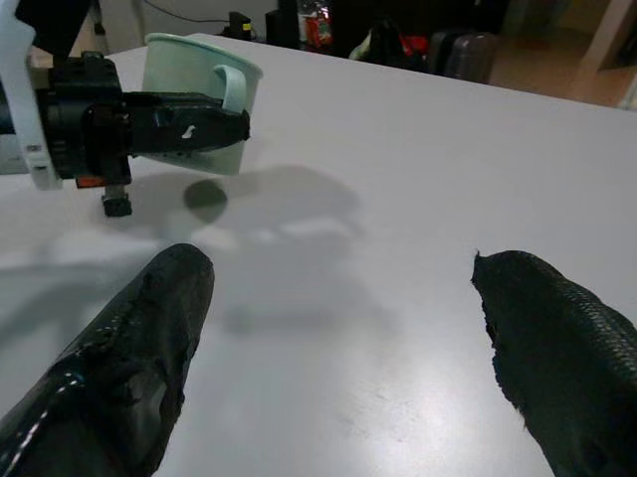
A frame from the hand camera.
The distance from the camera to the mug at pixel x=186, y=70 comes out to 253 millimetres.
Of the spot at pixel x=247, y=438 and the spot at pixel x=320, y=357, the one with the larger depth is the spot at pixel x=320, y=357.
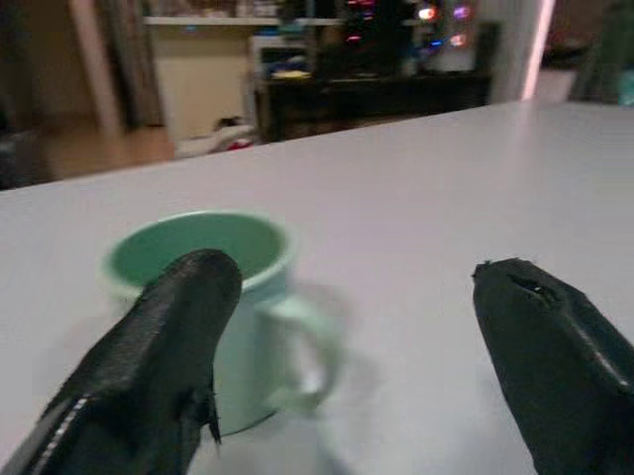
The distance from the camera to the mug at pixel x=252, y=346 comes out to 157 millimetres.
